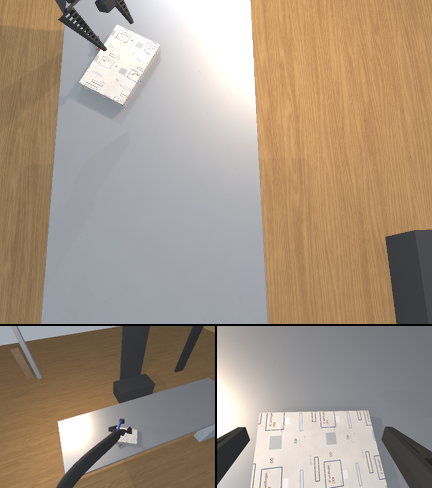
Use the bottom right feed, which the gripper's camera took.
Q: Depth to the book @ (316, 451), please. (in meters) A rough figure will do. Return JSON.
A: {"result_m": 0.17}
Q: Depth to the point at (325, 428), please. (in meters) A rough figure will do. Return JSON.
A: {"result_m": 0.19}
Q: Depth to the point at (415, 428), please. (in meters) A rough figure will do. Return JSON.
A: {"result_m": 0.25}
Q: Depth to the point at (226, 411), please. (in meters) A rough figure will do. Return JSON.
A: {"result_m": 0.19}
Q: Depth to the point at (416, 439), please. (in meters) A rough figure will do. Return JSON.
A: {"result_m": 0.24}
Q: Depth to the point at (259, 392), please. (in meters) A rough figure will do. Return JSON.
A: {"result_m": 0.21}
